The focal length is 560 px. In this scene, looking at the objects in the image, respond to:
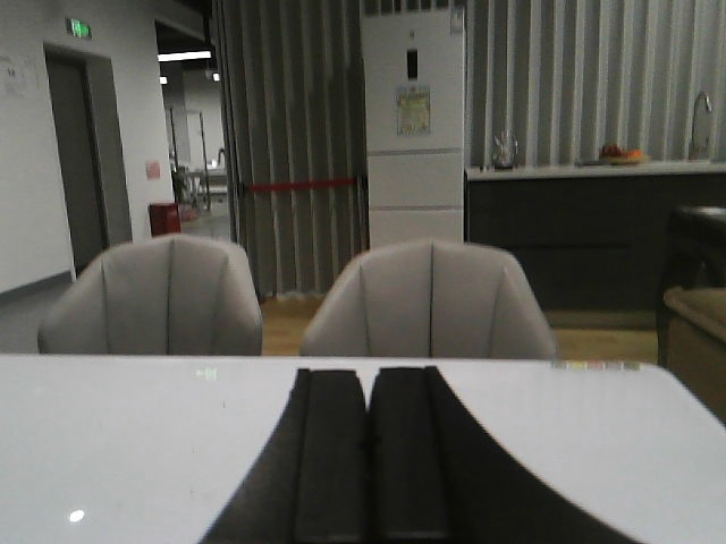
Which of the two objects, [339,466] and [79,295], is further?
[79,295]

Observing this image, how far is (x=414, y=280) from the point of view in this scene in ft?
3.717

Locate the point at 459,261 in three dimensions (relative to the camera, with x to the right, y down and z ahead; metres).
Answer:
(0.199, 0.005, 1.105)

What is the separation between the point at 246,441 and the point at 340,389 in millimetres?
630

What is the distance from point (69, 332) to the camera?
121.2 cm

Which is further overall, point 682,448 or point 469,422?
point 682,448

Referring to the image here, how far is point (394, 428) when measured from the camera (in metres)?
0.101

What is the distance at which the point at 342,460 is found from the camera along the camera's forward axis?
0.091m

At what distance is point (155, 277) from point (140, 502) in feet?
2.596

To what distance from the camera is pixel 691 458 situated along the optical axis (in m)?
0.625

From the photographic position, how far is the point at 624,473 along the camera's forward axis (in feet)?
1.980

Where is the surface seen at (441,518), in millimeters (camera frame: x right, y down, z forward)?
(12, 37, 81)

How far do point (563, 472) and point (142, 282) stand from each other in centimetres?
101.2

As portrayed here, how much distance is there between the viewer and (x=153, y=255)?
1.309 metres

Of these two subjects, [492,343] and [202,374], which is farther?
[492,343]

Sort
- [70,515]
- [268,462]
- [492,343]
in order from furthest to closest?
[492,343] > [70,515] > [268,462]

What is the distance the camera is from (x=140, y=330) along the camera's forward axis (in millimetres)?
1286

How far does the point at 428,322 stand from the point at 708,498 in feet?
2.019

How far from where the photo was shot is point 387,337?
3.660ft

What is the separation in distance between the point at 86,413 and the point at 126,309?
528 millimetres

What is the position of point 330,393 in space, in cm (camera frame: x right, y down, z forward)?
(-0.6, 2.6, 11.0)

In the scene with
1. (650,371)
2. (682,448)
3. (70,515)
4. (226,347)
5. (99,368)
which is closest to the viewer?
(70,515)

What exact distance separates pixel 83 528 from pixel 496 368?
0.596 m
